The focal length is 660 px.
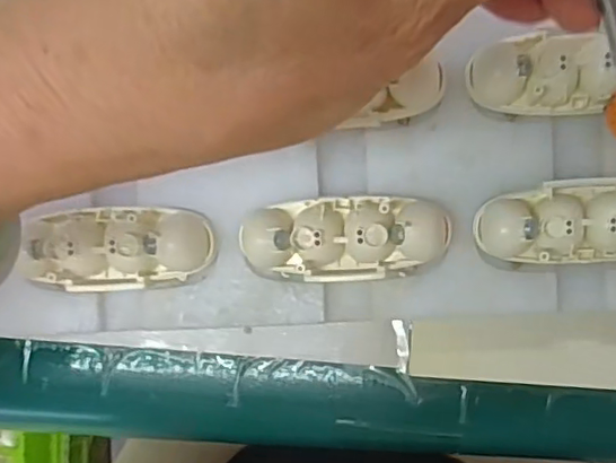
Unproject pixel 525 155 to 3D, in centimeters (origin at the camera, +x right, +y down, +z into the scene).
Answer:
(6.7, -2.4, 19.9)

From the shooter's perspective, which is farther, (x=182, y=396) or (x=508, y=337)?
(x=182, y=396)

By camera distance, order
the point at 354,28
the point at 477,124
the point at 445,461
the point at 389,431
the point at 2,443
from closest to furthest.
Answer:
the point at 354,28, the point at 477,124, the point at 389,431, the point at 445,461, the point at 2,443

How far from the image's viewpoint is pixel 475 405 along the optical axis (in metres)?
0.221

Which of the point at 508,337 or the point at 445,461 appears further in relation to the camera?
the point at 445,461

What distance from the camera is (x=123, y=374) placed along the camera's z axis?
0.804 feet

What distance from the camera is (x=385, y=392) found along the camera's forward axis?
0.228m

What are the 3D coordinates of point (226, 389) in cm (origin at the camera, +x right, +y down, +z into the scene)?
(-2.8, 5.6, 23.8)

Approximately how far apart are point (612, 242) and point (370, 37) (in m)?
0.107

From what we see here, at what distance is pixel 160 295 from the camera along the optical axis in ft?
0.731

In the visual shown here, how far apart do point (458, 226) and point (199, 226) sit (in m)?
0.081

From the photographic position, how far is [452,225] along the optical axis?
0.204 m

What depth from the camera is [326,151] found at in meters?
0.214

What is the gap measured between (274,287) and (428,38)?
11.0cm

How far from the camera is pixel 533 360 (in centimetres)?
21.4

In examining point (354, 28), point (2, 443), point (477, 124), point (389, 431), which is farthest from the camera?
point (2, 443)

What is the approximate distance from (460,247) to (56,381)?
155 millimetres

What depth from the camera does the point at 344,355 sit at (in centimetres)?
23.2

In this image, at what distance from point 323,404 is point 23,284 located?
10.5 cm

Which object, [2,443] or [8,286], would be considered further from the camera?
[2,443]

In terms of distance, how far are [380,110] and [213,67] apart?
0.317 feet

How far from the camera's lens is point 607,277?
19.5cm

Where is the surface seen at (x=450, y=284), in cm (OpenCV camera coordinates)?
(4.5, 1.6, 20.3)
